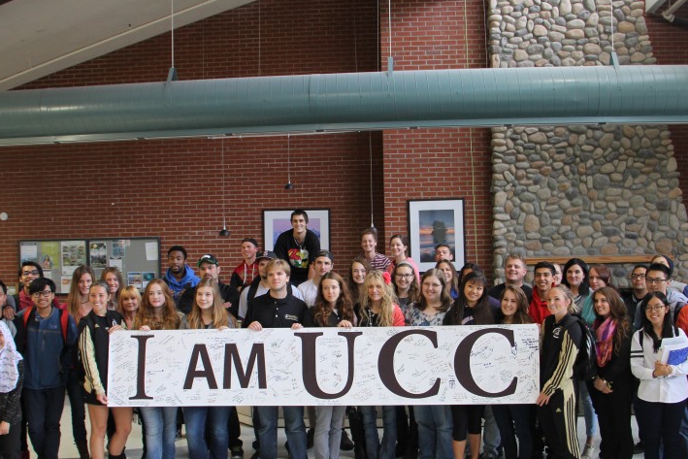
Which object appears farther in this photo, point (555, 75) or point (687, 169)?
point (687, 169)

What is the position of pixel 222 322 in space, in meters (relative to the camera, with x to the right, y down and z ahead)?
(-0.85, 0.65, 5.34)

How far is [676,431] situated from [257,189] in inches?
251

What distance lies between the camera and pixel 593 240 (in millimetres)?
8791

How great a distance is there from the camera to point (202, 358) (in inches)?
206

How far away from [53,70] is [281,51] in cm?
298

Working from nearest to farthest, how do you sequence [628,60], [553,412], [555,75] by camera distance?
[553,412]
[555,75]
[628,60]

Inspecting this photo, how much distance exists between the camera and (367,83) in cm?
639

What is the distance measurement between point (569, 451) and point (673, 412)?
0.72 metres

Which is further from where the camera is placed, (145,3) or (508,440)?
(145,3)

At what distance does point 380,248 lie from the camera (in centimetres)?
940

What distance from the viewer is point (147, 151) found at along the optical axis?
33.4 ft

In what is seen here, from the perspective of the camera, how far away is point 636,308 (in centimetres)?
564

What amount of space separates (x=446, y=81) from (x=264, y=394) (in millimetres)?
2983

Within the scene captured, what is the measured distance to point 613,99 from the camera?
20.9 feet

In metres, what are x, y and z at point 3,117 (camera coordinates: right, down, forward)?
(-2.95, -0.96, 6.69)

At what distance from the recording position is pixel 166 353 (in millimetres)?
5258

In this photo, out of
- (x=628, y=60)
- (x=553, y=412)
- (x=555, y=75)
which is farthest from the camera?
(x=628, y=60)

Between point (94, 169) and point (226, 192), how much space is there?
180 centimetres

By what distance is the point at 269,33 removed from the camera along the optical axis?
10125 mm

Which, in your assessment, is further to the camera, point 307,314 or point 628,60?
point 628,60

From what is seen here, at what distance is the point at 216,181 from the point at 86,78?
2.19 m

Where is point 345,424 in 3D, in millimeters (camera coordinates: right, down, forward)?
(18, 1766, 6865)
